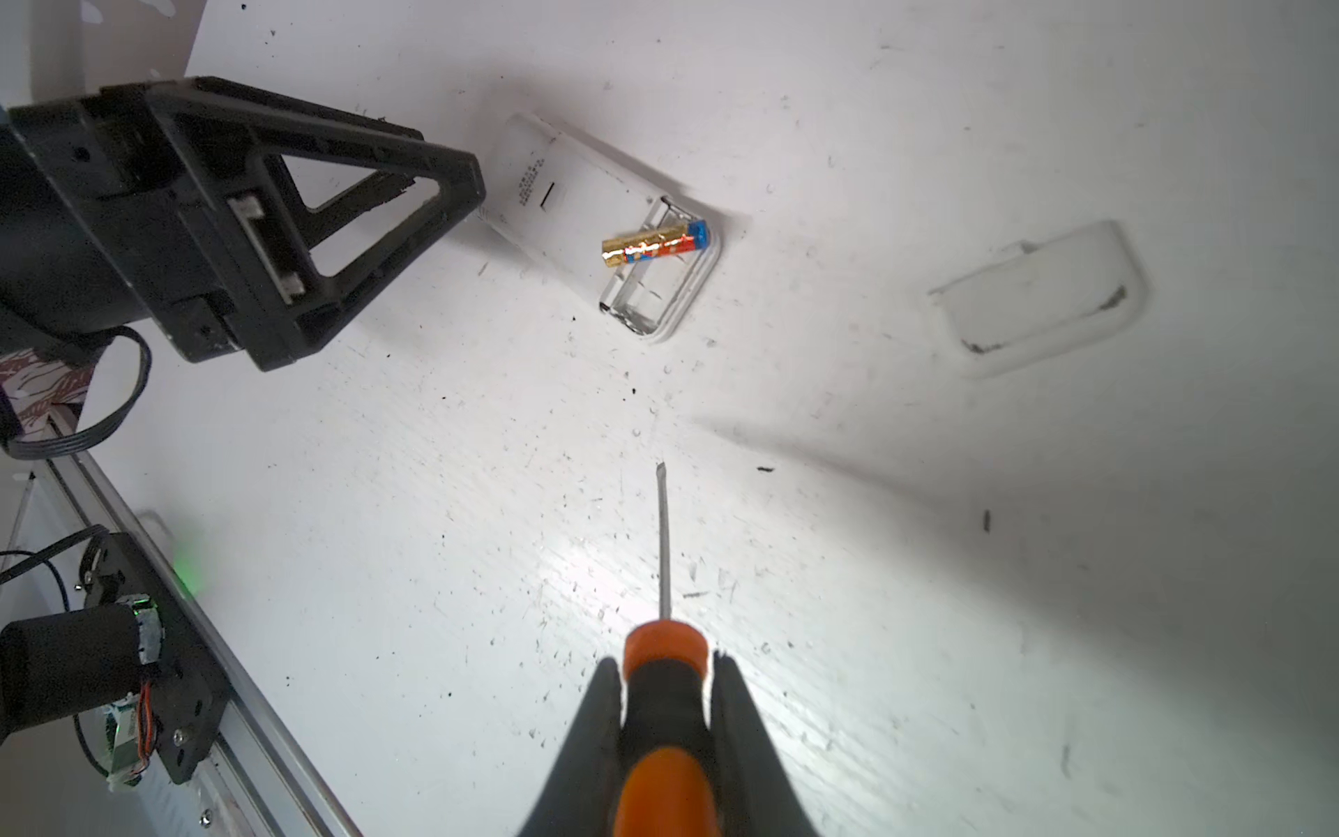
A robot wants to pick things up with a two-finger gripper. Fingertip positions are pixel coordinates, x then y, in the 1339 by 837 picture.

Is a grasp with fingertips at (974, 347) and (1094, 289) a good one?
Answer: No

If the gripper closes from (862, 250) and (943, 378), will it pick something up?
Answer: No

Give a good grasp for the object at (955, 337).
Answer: [[908, 372], [1173, 233]]

